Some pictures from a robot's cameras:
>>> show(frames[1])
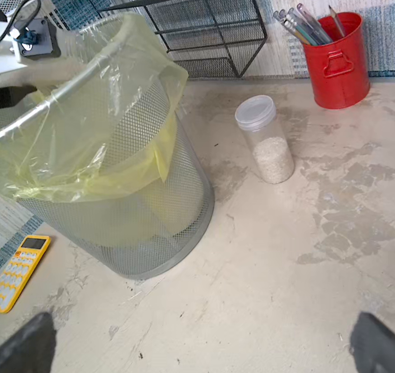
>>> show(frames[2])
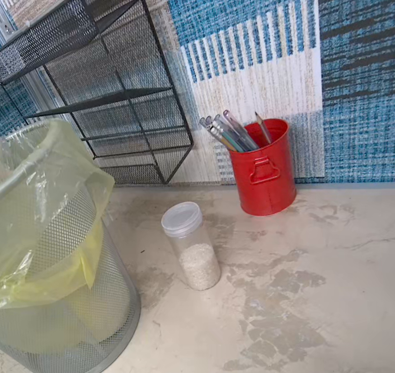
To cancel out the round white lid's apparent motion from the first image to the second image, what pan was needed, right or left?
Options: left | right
left
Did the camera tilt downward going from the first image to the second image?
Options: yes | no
no
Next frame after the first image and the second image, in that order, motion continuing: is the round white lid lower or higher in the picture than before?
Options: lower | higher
lower
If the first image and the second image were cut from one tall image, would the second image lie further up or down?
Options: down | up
up
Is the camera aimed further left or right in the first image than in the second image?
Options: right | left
left
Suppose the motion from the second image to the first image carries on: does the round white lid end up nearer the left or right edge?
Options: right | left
right
